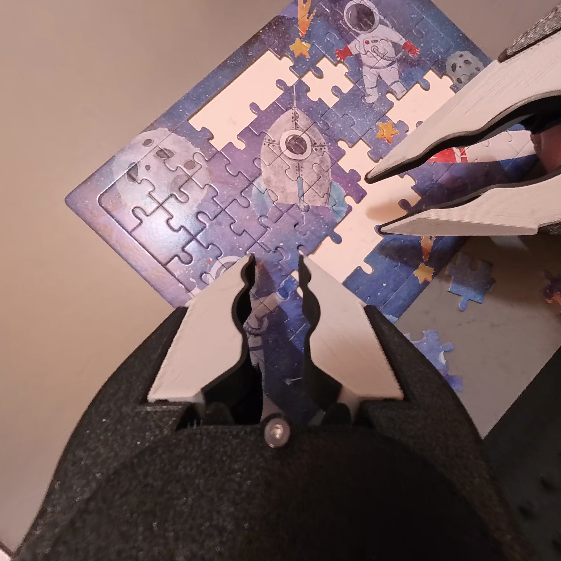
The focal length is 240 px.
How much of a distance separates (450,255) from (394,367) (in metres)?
0.143

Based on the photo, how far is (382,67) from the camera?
178mm

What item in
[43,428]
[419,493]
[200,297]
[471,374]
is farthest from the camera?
[471,374]

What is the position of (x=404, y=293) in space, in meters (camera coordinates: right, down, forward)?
(0.088, 0.009, 0.167)

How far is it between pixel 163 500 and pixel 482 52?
0.317m

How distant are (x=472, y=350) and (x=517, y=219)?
108 millimetres

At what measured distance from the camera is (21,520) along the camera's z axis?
0.453 ft

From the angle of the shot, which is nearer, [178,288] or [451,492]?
[451,492]

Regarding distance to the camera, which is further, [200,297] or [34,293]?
[34,293]

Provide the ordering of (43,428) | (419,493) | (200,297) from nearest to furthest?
(419,493), (200,297), (43,428)

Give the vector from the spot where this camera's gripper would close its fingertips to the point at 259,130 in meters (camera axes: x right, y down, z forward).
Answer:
(-0.015, -0.092, 0.014)

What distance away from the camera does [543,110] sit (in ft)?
0.332

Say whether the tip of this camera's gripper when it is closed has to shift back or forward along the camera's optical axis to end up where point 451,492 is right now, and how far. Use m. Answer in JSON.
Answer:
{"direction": "back", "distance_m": 0.109}

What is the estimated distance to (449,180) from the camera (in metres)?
0.176

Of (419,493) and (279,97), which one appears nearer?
(419,493)

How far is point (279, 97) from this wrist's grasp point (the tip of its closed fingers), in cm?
11.9

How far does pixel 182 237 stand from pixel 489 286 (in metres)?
0.222

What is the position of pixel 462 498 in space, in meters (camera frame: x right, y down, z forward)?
(0.033, 0.040, 0.043)

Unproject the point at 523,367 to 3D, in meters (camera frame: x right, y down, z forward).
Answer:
(0.176, 0.063, 0.170)

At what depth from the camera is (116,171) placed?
0.157 metres

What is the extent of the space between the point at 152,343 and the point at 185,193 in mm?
117

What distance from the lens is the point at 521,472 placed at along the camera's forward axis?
0.146 meters

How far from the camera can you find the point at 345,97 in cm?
17.4

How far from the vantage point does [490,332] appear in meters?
0.171

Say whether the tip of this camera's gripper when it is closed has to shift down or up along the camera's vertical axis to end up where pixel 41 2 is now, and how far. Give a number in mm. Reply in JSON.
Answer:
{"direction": "up", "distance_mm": 175}

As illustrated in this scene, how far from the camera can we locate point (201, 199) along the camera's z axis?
0.160m

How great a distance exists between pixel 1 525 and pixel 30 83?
0.274 m
